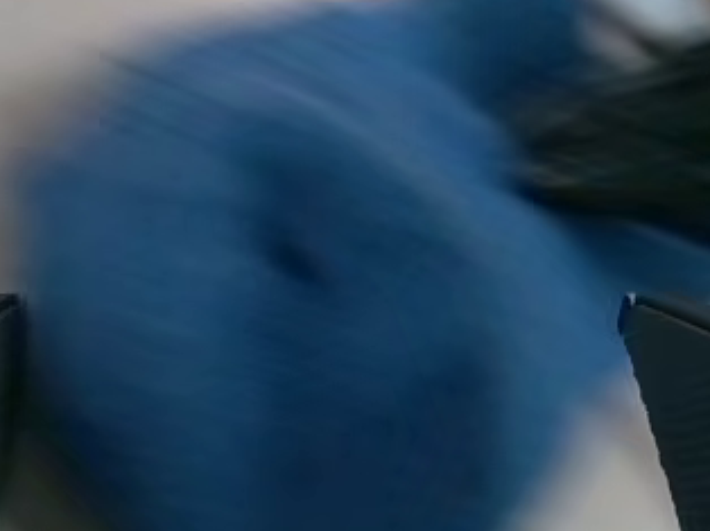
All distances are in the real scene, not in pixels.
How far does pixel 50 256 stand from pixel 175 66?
0.100 ft

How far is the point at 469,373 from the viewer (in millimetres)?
102

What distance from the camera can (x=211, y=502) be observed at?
0.087 m

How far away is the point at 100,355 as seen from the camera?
0.087 m

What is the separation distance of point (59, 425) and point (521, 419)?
51mm

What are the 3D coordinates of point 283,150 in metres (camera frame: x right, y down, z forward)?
(-0.008, -0.013, 0.102)

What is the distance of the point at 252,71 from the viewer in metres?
0.109

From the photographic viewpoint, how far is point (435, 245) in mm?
105

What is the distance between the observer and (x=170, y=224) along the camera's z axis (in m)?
0.093

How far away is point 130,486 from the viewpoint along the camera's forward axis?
0.283 ft

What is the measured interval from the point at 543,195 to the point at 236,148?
73 mm

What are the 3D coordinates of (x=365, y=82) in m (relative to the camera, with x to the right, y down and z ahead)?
(0.001, -0.024, 0.119)

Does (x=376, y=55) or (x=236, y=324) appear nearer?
(x=236, y=324)

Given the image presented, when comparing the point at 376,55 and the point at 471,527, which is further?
the point at 376,55

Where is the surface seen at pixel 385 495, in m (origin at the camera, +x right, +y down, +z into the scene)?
(0.003, 0.024, 0.094)

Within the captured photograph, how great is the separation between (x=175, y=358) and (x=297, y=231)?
0.069 feet

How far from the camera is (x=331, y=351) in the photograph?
0.318ft

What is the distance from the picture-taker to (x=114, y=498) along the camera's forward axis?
8.8 centimetres

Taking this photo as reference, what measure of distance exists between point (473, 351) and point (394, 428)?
0.013 metres
